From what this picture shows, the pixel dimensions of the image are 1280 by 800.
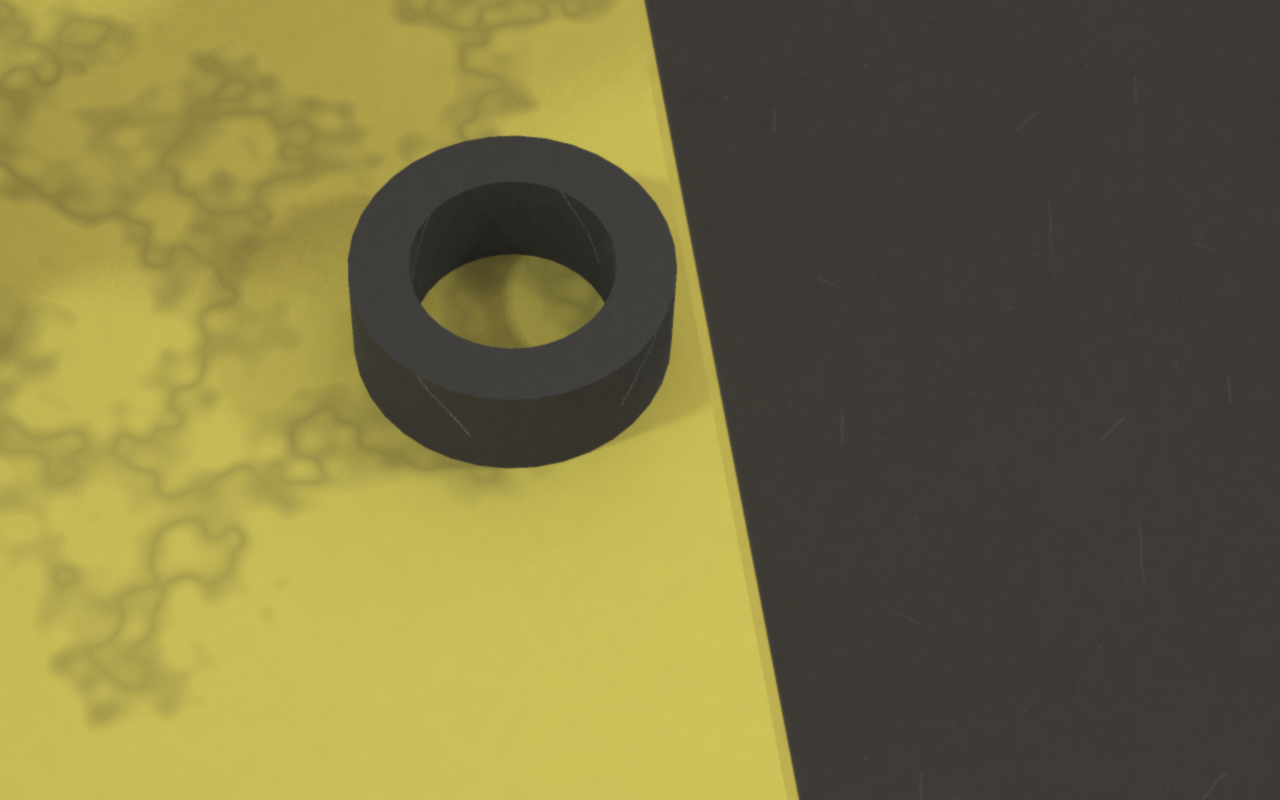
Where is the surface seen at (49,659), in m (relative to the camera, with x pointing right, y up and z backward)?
(-0.087, -0.038, -0.423)

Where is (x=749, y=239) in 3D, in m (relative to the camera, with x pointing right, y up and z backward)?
(0.049, 0.071, -1.279)

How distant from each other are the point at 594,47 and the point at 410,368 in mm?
87

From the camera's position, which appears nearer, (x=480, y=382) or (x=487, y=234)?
(x=480, y=382)

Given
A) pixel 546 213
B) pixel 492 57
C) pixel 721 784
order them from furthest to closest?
pixel 492 57, pixel 546 213, pixel 721 784

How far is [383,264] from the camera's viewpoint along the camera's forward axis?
1.449 feet

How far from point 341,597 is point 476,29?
4.49 inches

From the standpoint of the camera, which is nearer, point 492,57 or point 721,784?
point 721,784

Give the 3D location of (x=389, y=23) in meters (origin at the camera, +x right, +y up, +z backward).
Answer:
(-0.043, 0.065, -0.494)

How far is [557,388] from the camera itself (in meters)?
0.430

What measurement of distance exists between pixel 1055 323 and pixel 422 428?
0.846 metres

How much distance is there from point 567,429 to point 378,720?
5.4 cm

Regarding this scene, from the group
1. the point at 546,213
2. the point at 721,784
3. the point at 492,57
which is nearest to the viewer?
the point at 721,784

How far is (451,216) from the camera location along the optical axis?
0.453 meters

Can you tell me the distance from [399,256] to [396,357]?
0.019 meters

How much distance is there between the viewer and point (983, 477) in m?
1.213

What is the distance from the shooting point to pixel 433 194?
450 mm

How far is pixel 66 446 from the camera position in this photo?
44.4cm

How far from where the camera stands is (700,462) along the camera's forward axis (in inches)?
17.56

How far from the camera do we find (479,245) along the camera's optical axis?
464 mm

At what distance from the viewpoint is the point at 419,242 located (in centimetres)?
44.9

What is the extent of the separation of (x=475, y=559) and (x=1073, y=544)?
78.9 centimetres
